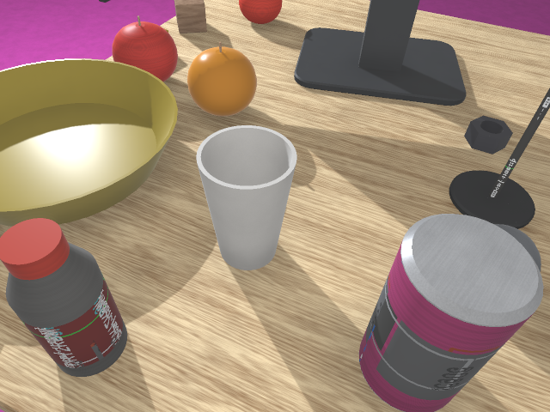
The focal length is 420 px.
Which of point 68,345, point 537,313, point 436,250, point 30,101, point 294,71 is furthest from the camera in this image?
point 294,71

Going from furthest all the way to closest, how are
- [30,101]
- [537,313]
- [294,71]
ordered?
[294,71] > [30,101] > [537,313]

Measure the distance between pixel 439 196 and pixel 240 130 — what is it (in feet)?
0.712

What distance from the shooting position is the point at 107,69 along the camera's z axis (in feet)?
1.559

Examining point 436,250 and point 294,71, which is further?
point 294,71

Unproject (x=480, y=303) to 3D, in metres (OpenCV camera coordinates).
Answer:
(0.090, 0.043, 0.182)

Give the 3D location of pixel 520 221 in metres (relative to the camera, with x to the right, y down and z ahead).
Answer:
(0.221, 0.014, 0.376)

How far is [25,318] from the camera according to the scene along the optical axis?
0.220 meters

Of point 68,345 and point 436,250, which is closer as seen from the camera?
point 436,250

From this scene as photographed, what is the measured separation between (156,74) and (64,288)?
34.1cm

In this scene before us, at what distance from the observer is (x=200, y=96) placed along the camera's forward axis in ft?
1.464

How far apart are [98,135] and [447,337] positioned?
1.288 feet

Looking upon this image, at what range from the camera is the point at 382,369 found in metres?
0.248

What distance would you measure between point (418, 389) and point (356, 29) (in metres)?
0.580

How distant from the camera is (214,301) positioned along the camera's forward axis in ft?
1.037

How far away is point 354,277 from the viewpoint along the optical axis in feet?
1.102

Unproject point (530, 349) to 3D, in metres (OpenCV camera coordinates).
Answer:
(0.183, 0.103, 0.299)

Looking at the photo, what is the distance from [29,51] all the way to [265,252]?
8.898 ft

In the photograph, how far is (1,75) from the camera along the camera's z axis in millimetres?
450

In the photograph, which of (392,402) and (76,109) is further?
(76,109)

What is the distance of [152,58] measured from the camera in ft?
1.573

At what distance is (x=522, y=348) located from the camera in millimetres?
299

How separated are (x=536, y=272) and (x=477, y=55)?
526 mm
